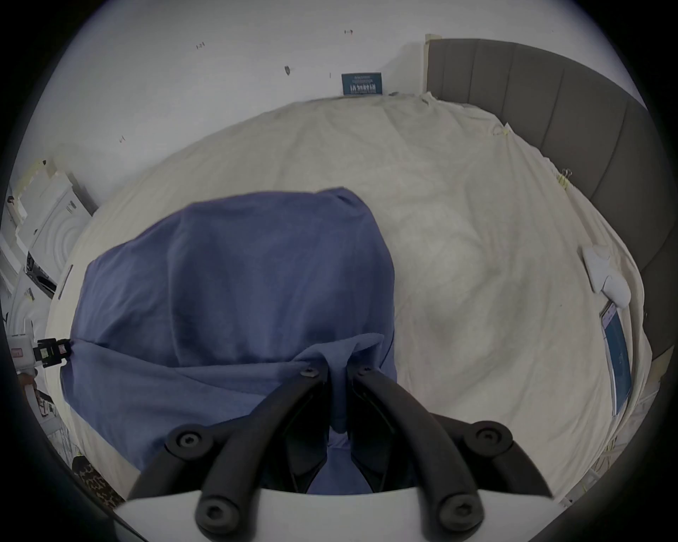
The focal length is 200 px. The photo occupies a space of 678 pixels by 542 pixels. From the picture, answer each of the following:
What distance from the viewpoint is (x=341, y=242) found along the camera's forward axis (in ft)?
0.535

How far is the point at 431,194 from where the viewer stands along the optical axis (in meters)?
0.197

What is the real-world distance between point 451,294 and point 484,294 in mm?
31

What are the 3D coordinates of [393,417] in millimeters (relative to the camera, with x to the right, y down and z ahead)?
(18, 48, 54)

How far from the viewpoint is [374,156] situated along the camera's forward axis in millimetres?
249

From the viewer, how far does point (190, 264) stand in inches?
6.61

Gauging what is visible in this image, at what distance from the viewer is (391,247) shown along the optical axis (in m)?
0.169

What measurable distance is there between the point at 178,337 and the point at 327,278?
0.152 metres

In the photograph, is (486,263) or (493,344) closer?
(493,344)

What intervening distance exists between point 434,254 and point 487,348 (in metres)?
0.089

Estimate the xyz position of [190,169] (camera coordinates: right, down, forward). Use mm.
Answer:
(-360, -247, 357)

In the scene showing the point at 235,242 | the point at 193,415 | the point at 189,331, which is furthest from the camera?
the point at 235,242

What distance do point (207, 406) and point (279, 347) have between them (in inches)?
3.38

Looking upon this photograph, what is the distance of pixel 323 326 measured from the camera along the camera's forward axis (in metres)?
0.138

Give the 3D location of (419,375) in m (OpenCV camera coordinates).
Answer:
(0.053, 0.069, 0.115)

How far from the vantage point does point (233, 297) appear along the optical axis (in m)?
0.161

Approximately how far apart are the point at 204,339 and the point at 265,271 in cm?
8.5

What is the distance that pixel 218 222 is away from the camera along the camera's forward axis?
19.1 cm

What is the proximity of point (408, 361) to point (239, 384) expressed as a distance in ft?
0.410

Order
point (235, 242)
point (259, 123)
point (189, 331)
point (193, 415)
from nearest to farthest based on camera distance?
point (193, 415) < point (189, 331) < point (235, 242) < point (259, 123)

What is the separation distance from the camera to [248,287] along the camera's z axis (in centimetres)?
16.3

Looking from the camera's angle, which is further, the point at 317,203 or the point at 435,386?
the point at 317,203
